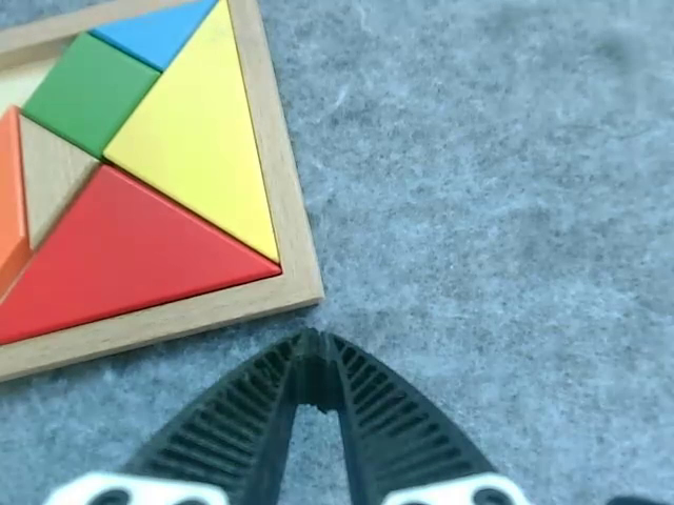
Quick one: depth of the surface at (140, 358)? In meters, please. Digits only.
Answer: 0.142
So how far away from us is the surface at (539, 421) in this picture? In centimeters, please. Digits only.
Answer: 13.2
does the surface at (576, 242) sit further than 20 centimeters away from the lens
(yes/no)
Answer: No
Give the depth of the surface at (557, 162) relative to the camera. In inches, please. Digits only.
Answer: 5.8
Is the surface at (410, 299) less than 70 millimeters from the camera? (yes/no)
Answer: No
